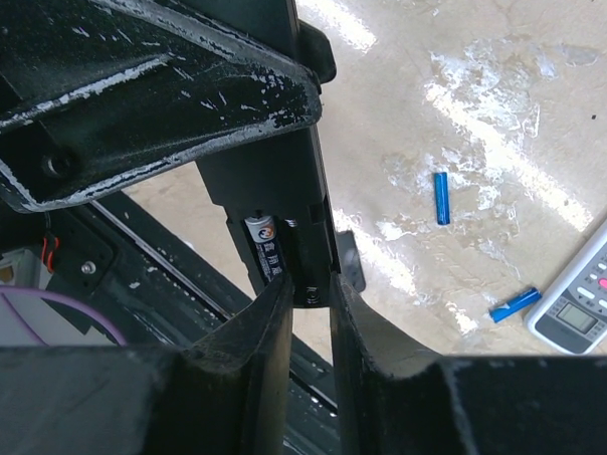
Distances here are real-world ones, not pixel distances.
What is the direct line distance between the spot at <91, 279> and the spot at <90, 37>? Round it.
Just about 15 inches.

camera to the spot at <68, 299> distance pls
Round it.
It's about 17 inches away.

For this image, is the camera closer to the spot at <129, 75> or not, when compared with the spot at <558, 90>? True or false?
true

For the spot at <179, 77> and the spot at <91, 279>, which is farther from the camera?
The spot at <91, 279> is farther.

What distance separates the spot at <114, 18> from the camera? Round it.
I'd estimate 3 inches.

